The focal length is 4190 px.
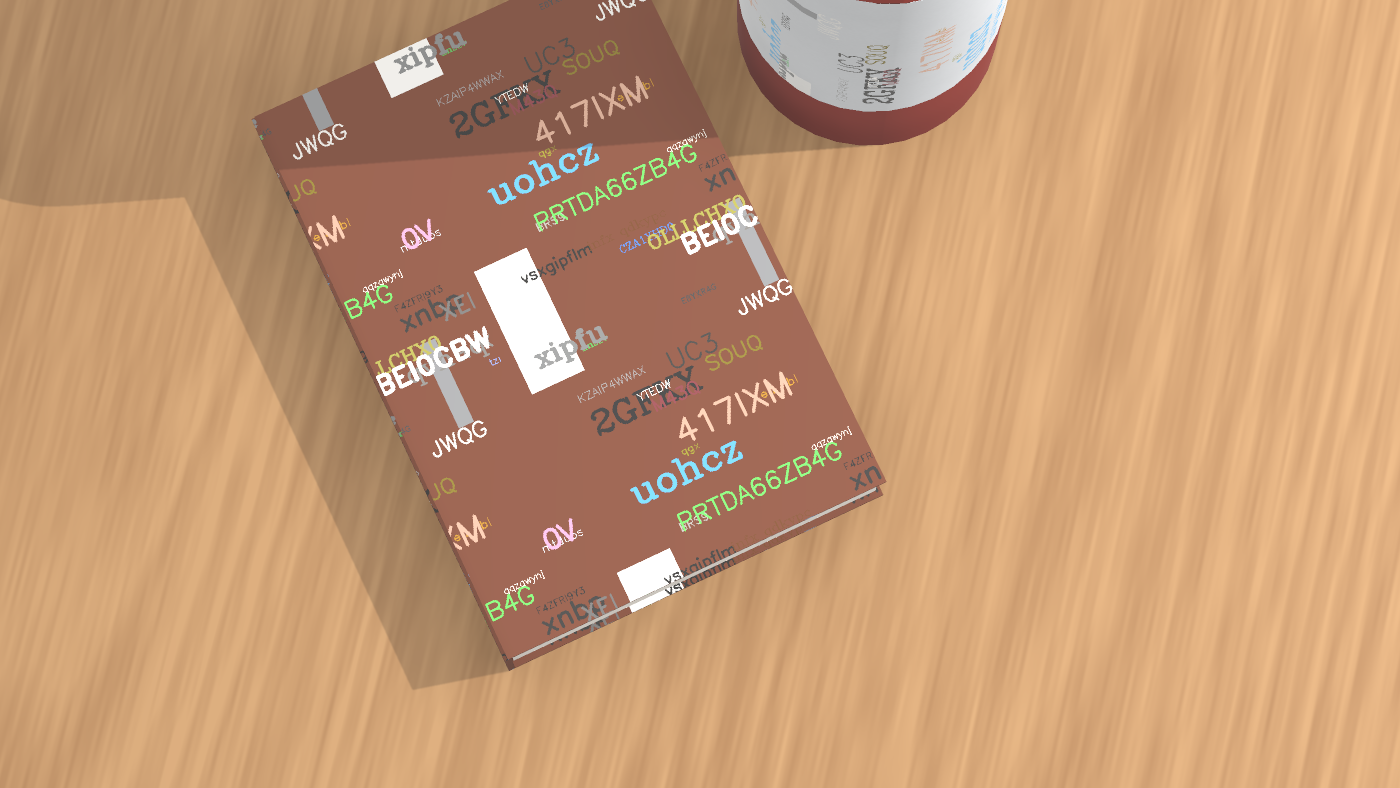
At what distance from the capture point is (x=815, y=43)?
1116 millimetres

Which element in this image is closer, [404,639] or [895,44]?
[895,44]

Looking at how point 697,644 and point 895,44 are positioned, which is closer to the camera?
point 895,44

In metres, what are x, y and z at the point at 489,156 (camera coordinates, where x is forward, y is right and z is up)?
(1.184, -0.059, 0.067)

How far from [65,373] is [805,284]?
0.700 feet

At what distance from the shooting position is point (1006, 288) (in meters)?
1.202

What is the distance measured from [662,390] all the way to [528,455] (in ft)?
0.137

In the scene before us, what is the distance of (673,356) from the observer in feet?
3.851

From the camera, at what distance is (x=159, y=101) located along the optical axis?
3.979 ft

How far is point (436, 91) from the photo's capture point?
1188 millimetres

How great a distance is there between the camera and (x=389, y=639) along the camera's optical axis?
46.62 inches

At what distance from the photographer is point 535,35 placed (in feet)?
3.907

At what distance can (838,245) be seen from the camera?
120.4 centimetres

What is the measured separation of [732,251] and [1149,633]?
160mm

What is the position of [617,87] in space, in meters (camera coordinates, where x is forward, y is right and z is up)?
(1.188, -0.023, 0.087)

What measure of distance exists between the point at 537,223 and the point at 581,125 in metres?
0.031

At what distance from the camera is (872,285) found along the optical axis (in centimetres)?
120.2

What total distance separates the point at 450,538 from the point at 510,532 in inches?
0.66

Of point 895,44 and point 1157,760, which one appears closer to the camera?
point 895,44

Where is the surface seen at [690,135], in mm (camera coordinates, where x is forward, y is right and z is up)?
(1185, -3, 73)

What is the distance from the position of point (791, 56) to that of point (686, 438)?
111 millimetres
